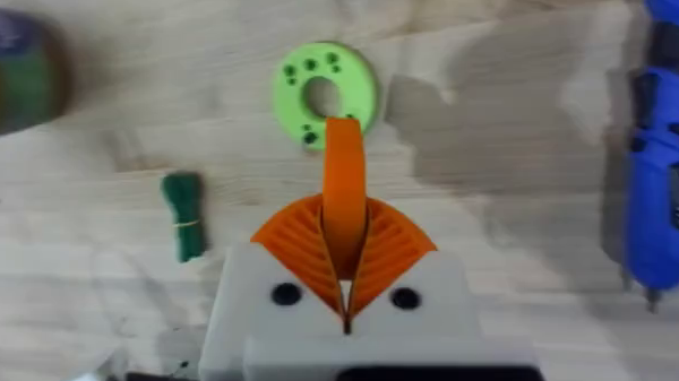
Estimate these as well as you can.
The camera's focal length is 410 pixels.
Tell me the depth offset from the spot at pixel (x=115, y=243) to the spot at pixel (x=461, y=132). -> -16.5 centimetres.
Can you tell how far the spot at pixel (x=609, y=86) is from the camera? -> 29.8 centimetres.
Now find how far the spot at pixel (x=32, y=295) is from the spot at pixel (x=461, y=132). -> 62.4 centimetres.
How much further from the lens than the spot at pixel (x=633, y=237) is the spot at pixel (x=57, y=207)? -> 21.9 centimetres.
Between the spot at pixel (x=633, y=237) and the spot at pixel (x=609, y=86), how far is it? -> 10.9 centimetres.
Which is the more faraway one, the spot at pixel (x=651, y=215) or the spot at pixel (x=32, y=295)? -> The spot at pixel (x=32, y=295).
